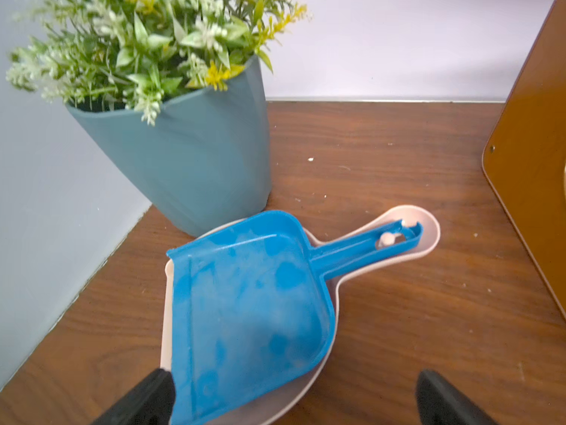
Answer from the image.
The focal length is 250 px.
(1) Need the camera-distance difference: pixel (65, 315) minus pixel (127, 17). Use millimeters.
Solution: 75 mm.
(2) checking depth order, pixel (223, 55) or the blue dustpan @ (250, 298) nearer the camera?
Solution: Pixel (223, 55).
(3) i need the depth for pixel (237, 245)
Use millimeters.
Solution: 212 mm.
(4) Estimate the camera's range to pixel (437, 118). Use millimeters.
Solution: 318 mm.
